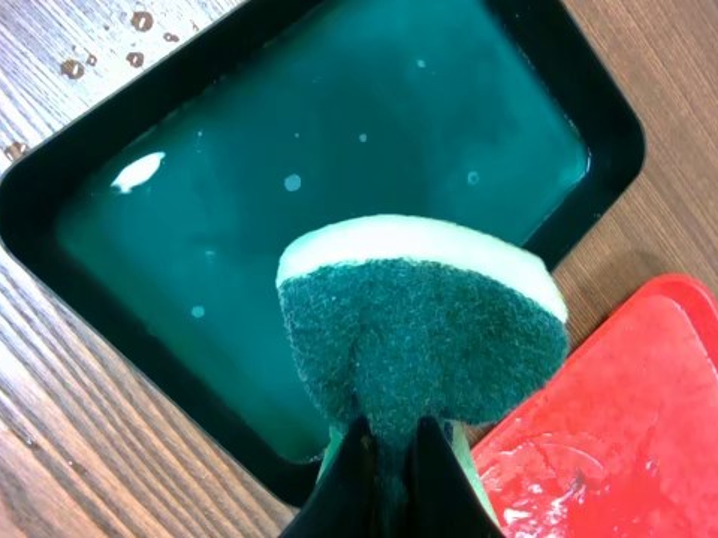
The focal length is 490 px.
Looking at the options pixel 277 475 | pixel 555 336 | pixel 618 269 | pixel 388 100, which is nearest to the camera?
pixel 555 336

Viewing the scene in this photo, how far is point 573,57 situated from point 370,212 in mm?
141

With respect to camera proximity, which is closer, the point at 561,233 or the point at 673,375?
the point at 561,233

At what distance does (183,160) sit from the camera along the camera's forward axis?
23.1cm

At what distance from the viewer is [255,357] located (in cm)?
23.9

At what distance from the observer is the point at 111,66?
0.744ft

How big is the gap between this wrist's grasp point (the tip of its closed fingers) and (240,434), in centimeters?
15.7

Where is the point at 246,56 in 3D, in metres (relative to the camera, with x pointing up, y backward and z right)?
(0.102, -0.236, -0.053)

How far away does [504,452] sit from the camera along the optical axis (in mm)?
275

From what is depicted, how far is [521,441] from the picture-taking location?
27.8 cm

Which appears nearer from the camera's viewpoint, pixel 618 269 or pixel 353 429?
pixel 353 429

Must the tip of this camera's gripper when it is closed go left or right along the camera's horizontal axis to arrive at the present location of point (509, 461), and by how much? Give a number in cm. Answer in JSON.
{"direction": "right", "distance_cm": 8.1}

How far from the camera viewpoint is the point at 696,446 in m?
0.315

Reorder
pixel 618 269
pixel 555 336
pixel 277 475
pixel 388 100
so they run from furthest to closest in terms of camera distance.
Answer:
1. pixel 618 269
2. pixel 388 100
3. pixel 277 475
4. pixel 555 336

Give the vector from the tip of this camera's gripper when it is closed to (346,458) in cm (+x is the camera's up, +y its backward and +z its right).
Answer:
(0.5, 2.0, -0.8)

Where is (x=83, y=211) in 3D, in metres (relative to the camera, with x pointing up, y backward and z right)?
(0.025, -0.220, -0.120)

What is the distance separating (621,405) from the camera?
0.298 m

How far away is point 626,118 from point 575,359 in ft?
0.467

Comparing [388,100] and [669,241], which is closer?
[388,100]

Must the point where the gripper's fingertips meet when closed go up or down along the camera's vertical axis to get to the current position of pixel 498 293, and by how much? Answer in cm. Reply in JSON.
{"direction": "up", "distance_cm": 3.0}

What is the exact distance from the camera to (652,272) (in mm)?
309

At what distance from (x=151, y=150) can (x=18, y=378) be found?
0.113 meters

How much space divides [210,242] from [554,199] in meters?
0.196

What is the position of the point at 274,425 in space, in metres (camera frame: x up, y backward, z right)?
(-0.076, -0.241, -0.041)

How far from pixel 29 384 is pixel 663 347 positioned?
35.5 cm

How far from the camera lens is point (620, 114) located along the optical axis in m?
0.257

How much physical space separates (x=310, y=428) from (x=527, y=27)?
9.70 inches
